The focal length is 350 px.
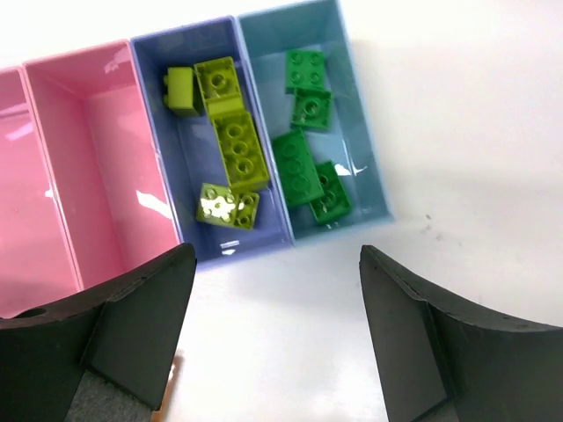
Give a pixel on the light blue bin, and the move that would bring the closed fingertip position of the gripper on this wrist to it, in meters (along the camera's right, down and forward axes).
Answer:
[347,132], offset (0.055, -0.083, 0.141)

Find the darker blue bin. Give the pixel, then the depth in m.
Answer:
(190, 150), 0.303 m

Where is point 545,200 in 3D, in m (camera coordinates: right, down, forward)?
(0.244, -0.007, 0.324)

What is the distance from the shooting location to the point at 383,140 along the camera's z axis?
31.6 cm

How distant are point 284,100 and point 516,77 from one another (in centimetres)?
22.1

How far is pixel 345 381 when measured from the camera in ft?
1.03

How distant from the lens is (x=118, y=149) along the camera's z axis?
0.988ft

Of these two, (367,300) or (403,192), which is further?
(403,192)

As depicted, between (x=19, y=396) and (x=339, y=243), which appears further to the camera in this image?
(x=339, y=243)

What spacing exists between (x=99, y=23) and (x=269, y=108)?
169 mm

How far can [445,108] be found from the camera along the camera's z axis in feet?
1.05

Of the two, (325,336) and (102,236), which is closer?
(102,236)

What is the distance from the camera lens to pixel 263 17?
0.800 ft

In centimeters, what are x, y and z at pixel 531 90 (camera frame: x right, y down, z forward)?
(23.0, -11.2, 32.3)

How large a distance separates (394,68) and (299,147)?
121mm

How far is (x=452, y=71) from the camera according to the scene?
319mm

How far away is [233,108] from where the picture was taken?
0.29 meters

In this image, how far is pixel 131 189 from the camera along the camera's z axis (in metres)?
0.30

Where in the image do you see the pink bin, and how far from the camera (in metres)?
[97,158], 0.299 metres

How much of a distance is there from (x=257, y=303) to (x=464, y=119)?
25.6 cm
